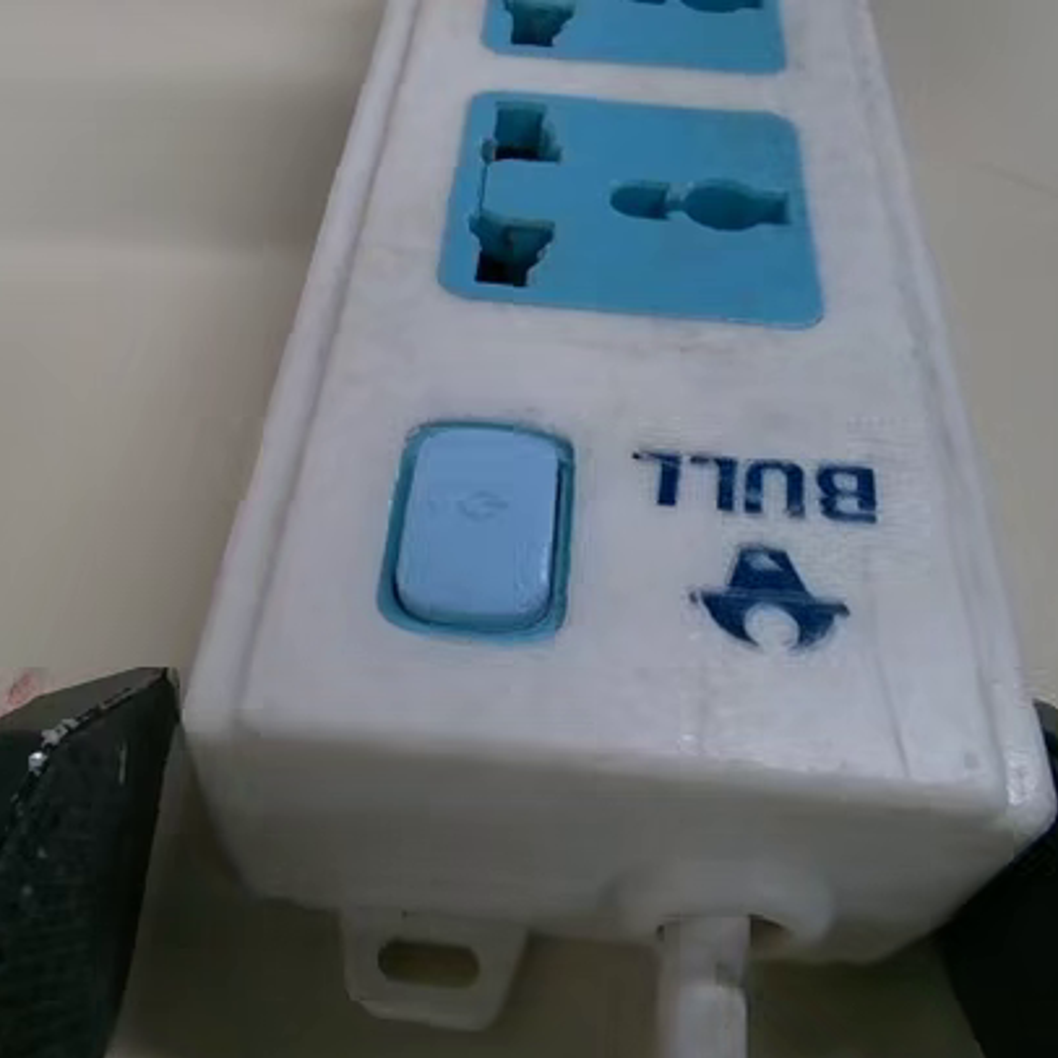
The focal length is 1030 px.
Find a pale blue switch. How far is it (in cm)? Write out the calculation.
Position in the image: (478, 535)
Opposite edges: (395, 524), (564, 533)
Size in the image = √((564 − 395)² + (533 − 524)²) = 169 px
True size ≈ 1.2 cm
Depth = focal length × true size ÷ size in the image = 1030 × 1.2 ÷ 169 = 7.3 cm
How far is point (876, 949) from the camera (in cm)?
8.2
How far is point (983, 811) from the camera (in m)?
0.066
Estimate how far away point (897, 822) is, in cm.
6.7
